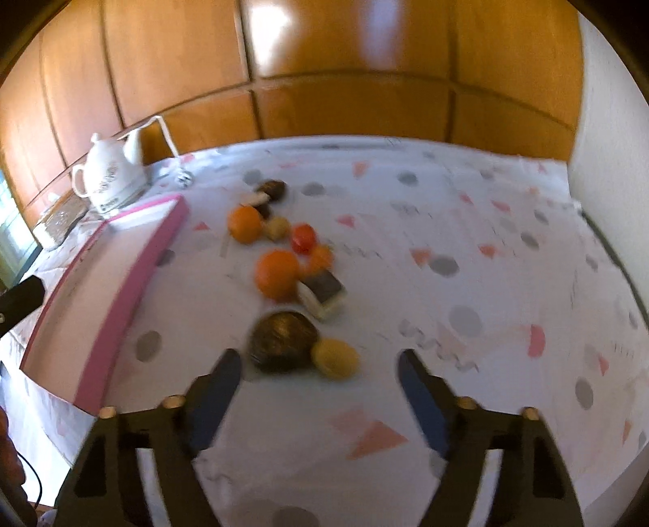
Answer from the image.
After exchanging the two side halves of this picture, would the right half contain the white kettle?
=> yes
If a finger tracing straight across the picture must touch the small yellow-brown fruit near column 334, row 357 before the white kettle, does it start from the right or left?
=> right
